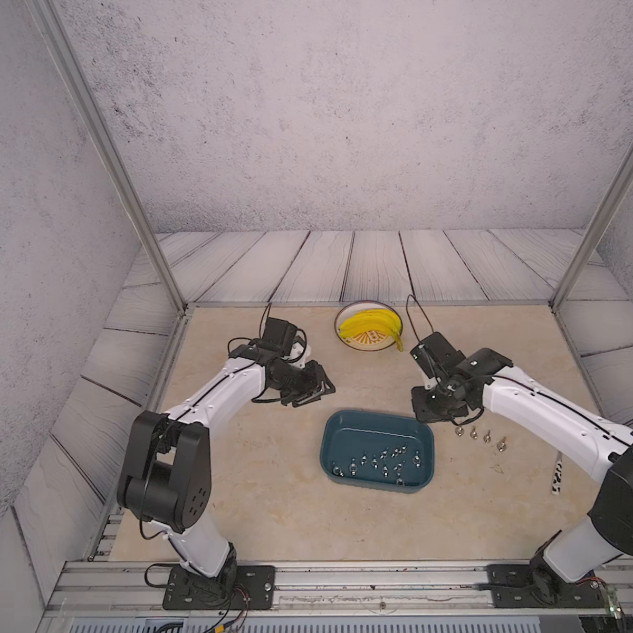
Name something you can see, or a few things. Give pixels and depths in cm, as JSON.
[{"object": "yellow banana bunch", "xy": [385, 321], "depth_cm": 111.8}, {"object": "round patterned plate", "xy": [365, 341], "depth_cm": 113.4}, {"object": "aluminium mounting rail", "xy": [632, 590], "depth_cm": 75.3}]
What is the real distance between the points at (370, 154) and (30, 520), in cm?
97.8
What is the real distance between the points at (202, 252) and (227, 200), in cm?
19.2
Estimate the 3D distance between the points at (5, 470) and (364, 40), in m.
0.977
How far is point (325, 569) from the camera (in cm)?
77.8
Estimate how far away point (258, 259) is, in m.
1.148
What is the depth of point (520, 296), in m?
1.264
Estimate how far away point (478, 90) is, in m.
0.828
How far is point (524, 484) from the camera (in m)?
0.880
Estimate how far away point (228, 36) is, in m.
0.755
